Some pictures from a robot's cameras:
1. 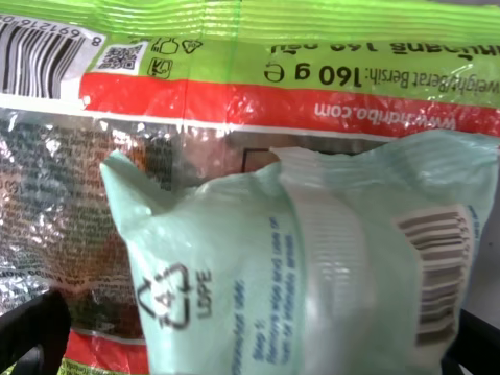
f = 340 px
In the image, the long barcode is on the right.
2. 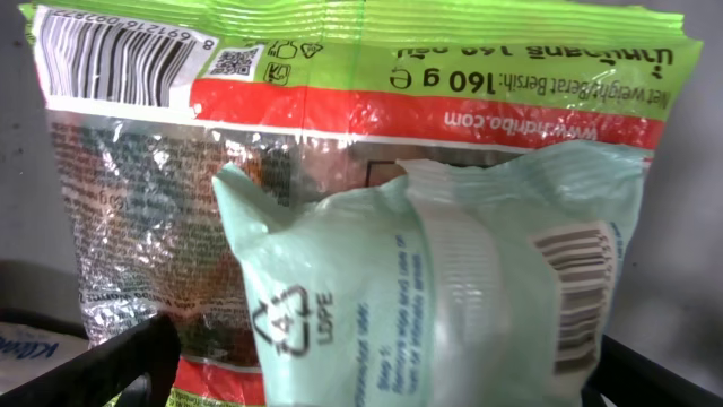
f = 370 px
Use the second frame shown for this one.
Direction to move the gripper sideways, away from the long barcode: left.
